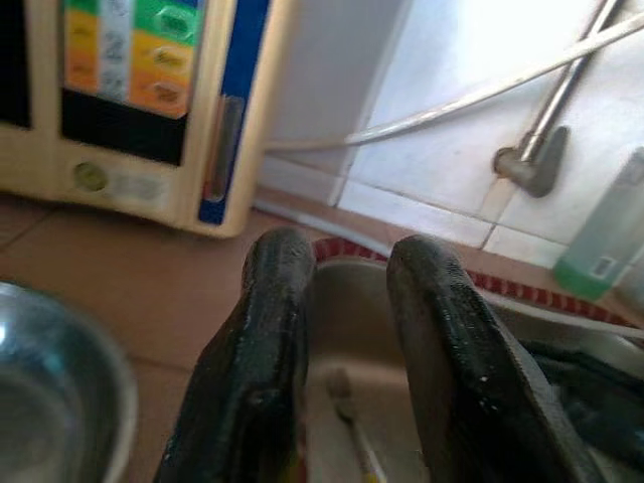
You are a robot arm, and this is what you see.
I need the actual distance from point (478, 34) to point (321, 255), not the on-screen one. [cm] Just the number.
26.5
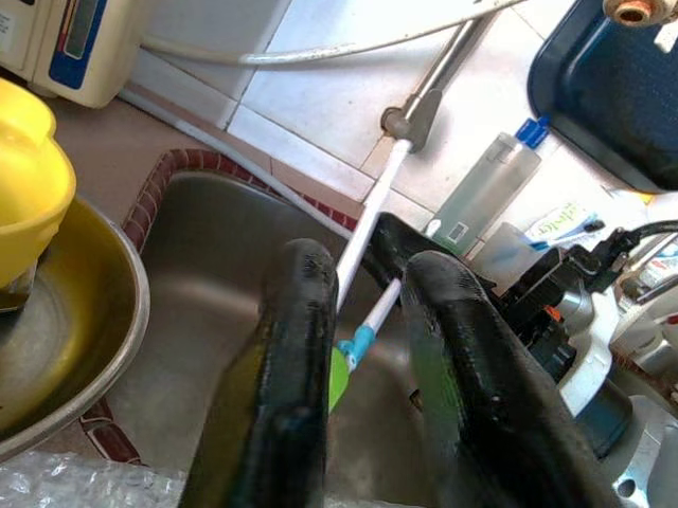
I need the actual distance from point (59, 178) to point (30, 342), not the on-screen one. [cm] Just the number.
6.8
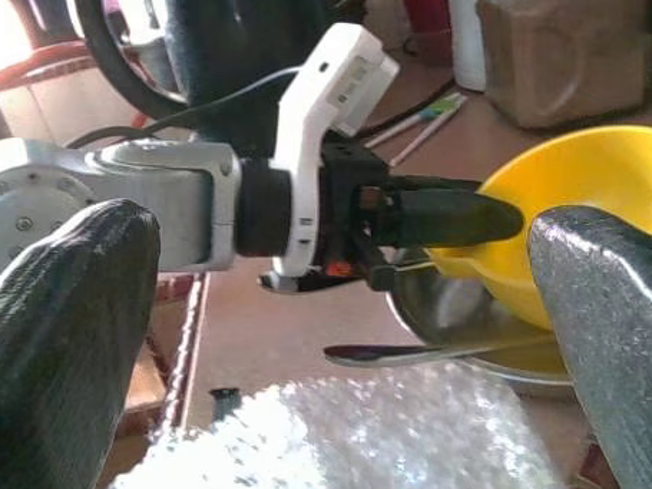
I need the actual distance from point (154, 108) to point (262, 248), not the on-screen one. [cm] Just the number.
29.4
